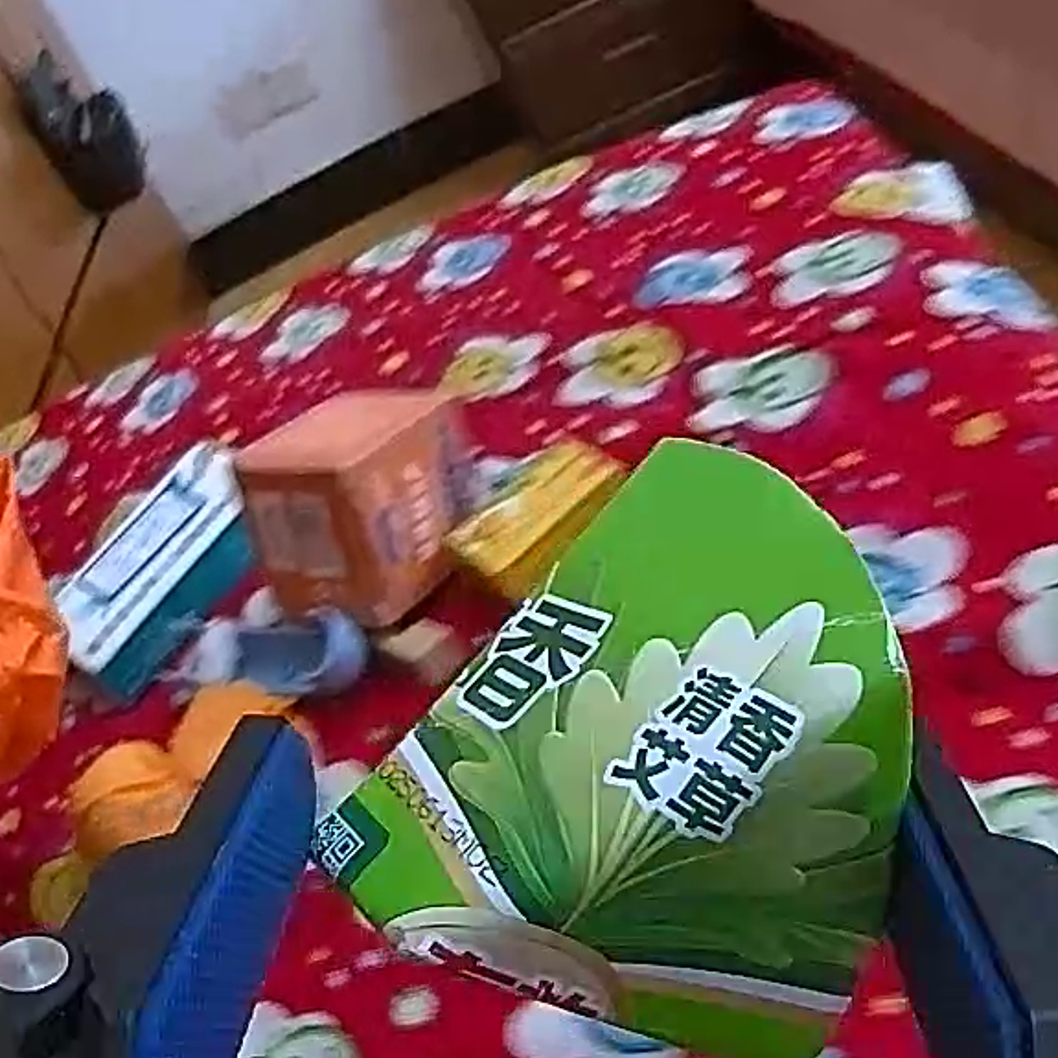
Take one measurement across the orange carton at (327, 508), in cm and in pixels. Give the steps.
Real size ≈ 5.5 cm
Edges: (247, 508), (459, 508)
Apparent size = 459 − 247 = 212 px
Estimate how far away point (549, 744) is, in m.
0.10
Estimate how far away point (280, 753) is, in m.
0.11
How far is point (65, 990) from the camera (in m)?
0.07
